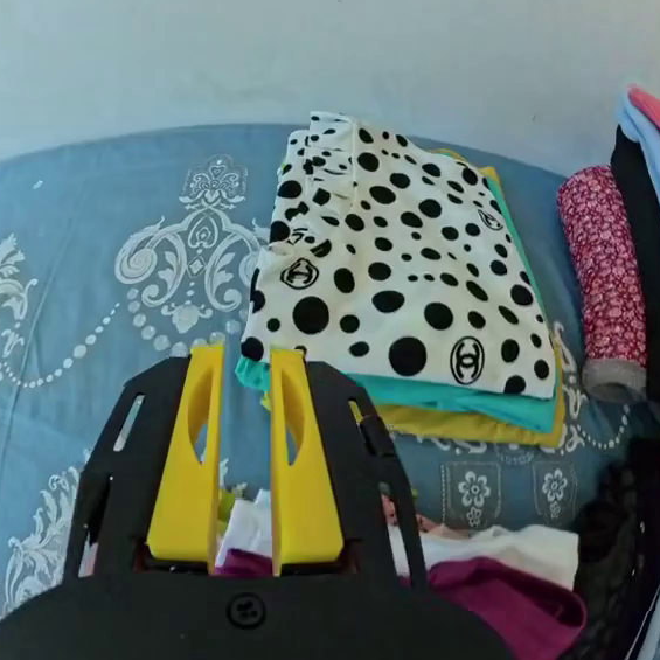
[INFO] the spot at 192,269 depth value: 33.7 centimeters.
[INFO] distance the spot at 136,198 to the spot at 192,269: 16.6 centimeters.
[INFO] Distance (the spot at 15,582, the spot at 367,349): 39.9 centimeters.
